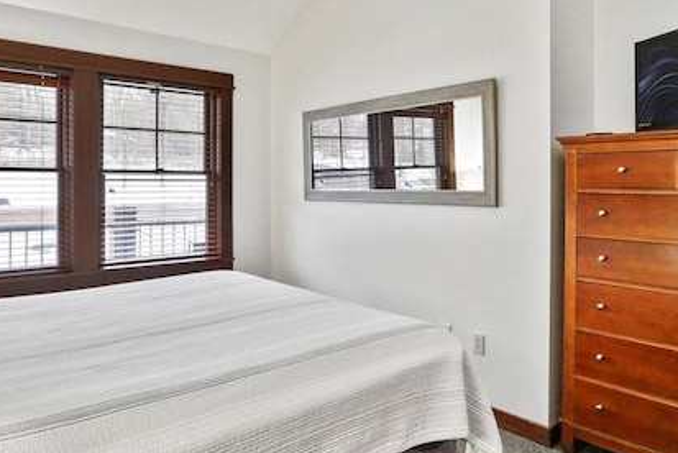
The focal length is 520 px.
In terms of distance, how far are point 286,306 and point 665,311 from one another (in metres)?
1.61

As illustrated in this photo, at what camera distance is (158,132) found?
13.7 feet

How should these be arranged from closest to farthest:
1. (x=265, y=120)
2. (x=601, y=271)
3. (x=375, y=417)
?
1. (x=375, y=417)
2. (x=601, y=271)
3. (x=265, y=120)

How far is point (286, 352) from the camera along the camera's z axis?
5.92 ft

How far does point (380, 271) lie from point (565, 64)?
176 cm

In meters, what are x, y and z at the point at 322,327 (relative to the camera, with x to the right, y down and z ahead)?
(-0.05, 0.38, 2.07)

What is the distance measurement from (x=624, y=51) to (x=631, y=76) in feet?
0.48

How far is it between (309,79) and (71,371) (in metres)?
2.94

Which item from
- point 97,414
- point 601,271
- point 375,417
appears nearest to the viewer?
point 97,414

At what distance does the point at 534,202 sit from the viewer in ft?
8.43

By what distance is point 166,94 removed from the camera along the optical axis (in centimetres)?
420

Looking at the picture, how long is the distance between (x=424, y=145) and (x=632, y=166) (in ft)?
4.26

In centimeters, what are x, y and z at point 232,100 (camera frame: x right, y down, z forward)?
(-87, -105, 442)

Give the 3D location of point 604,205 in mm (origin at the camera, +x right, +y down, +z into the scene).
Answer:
(1185, -90, 2202)

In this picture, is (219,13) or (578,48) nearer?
(578,48)

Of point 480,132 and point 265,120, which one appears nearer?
point 480,132

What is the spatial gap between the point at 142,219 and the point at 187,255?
45cm

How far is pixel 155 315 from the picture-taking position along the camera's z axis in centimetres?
236

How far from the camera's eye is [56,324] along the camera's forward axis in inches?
89.8

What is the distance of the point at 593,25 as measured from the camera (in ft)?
8.84

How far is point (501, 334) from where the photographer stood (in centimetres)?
279

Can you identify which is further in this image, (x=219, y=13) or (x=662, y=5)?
(x=219, y=13)

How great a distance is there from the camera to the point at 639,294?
6.90ft
